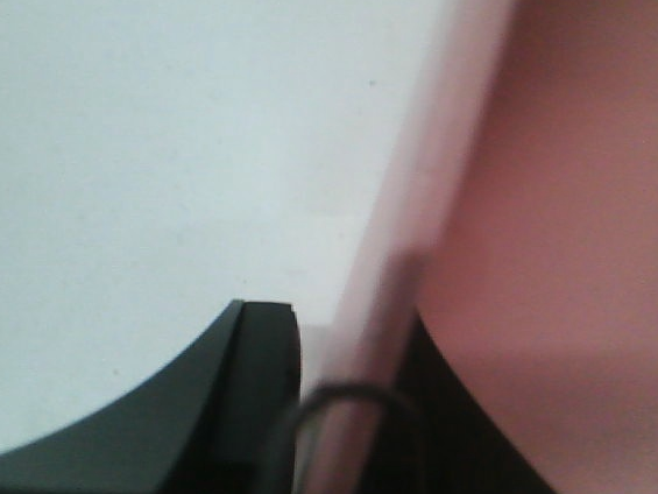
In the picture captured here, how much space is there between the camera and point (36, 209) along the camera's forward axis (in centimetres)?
22.6

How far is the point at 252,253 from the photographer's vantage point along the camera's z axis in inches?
8.92

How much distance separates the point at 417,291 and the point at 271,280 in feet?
0.187

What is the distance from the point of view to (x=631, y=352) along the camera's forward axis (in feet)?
0.622

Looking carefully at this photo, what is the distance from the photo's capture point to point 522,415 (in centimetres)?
19.1

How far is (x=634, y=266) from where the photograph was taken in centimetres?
19.3

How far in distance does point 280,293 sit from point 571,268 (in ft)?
0.339

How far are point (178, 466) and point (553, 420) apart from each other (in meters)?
0.158

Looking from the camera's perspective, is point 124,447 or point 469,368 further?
point 469,368

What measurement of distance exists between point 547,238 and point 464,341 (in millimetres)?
46

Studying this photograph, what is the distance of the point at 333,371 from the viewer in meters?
0.218

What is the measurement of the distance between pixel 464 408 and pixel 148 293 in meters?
0.163

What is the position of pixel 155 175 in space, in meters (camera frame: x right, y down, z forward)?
(-0.069, -0.028, 0.225)

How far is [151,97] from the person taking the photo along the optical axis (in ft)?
0.751

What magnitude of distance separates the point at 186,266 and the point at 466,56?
15.2 centimetres

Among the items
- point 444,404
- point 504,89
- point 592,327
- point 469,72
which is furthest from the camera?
point 469,72

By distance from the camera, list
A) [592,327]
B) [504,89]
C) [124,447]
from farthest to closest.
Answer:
[504,89], [592,327], [124,447]

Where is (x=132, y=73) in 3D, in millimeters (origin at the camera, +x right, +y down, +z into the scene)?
(-80, -70, 229)

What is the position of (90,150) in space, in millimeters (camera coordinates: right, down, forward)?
(-95, -38, 226)

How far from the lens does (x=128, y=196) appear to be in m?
0.224

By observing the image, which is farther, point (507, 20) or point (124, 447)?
point (507, 20)

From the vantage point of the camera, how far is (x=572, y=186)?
0.658 ft

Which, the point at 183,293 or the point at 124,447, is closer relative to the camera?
the point at 124,447
